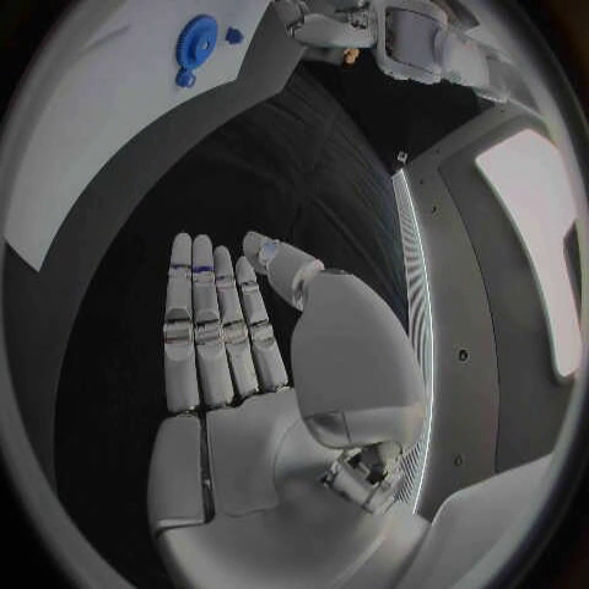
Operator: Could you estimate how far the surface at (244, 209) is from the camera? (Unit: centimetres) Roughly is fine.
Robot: ~71 centimetres
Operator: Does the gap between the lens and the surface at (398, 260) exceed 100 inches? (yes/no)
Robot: no
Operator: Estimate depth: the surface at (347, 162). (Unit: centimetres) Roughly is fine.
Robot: ~144 centimetres
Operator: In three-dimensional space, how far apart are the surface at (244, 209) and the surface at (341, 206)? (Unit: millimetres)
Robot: ~804 millimetres
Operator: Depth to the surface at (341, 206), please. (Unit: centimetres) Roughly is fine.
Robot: ~118 centimetres
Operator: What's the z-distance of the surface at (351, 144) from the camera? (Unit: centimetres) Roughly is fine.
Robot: ~165 centimetres
